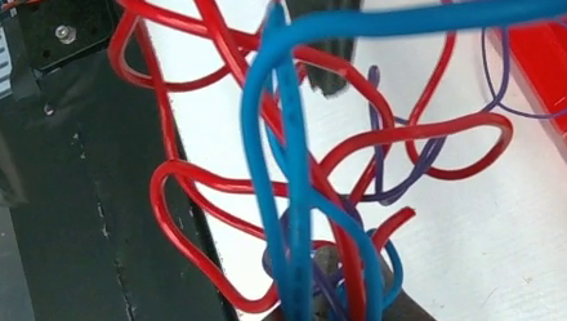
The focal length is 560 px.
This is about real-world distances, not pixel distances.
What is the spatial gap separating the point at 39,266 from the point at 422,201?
267 millimetres

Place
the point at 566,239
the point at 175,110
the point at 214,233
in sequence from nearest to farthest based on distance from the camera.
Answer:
1. the point at 566,239
2. the point at 214,233
3. the point at 175,110

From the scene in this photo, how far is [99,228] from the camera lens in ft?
1.296

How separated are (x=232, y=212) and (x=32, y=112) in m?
0.175

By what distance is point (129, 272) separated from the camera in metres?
0.382

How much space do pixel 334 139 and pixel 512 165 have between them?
4.43 inches

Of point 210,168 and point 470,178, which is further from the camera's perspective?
point 210,168

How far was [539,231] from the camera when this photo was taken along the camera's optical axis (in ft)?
1.015

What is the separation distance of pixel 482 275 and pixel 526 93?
0.378 ft

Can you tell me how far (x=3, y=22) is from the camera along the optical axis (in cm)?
45.3

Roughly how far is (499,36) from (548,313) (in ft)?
0.555

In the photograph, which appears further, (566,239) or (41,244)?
(41,244)

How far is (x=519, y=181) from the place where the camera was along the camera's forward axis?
319mm

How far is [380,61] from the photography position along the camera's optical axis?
0.361 m

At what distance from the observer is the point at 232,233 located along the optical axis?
0.366 m

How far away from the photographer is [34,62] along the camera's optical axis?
43.5cm

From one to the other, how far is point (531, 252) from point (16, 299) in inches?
13.62

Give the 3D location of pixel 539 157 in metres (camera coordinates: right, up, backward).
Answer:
(0.154, 0.002, -0.318)

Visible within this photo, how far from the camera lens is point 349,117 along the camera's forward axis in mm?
359

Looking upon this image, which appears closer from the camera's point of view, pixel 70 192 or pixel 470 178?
pixel 470 178

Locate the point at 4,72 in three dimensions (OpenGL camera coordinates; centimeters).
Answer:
(-20.9, 6.5, -44.8)

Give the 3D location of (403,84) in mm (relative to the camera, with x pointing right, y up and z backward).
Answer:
(77, 49, -353)

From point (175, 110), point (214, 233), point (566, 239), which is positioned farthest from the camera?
point (175, 110)
